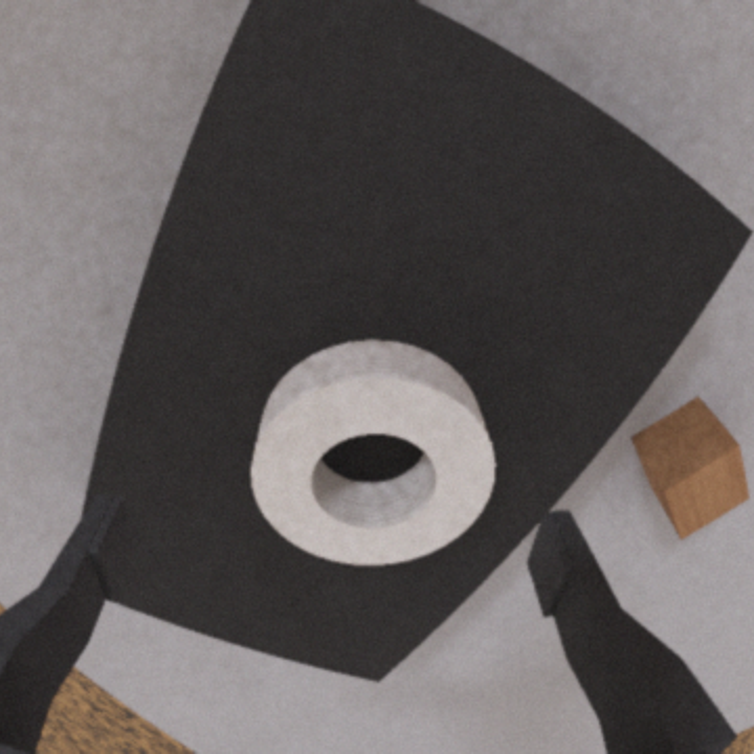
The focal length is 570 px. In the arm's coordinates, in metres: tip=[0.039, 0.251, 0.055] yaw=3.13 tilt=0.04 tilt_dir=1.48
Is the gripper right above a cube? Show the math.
Cube: pixel (692, 466)
Spot straight below the gripper: (336, 413)
Gap right in the image ≈ 0.134 m
Gap up in the image ≈ -0.031 m
Image right, in the arm's axes = (cos(yaw), sin(yaw)) = (cos(3.13), sin(3.13)) = (-1.000, 0.012)
Image up, in the arm's axes = (-sin(yaw), cos(yaw)) = (-0.012, -1.000)
Move = gap right · image right + gap up · image up = 0.134 · (-1.000, 0.012) + (-0.031) · (-0.012, -1.000) = (-0.134, 0.033) m
New position = tip + move = (0.039, 0.251) + (-0.134, 0.033) = (-0.095, 0.284) m
Length of the move = √((-0.134)² + 0.033²) = 0.138 m
Lined up (within 0.02 m)? 0.138 ≥ 0.02, so no
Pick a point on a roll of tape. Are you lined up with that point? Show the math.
Roll of tape: pixel (371, 403)
Spot straight below the gripper: (336, 413)
Gap right in the image ≈ 0.008 m
Gap up in the image ≈ 0.016 m
Image right, in the arm's axes = (cos(yaw), sin(yaw)) = (cos(3.13), sin(3.13)) = (-1.000, 0.012)
Image up, in the arm's axes = (-sin(yaw), cos(yaw)) = (-0.012, -1.000)
Move = gap right · image right + gap up · image up = 0.008 · (-1.000, 0.012) + 0.016 · (-0.012, -1.000) = (-0.008, -0.016) m
New position = tip + move = (0.039, 0.251) + (-0.008, -0.016) = (0.031, 0.235) m
Length of the move = √((-0.008)² + (-0.016)²) = 0.018 m
Lined up (within 0.02 m)? 0.018 < 0.02, so yes
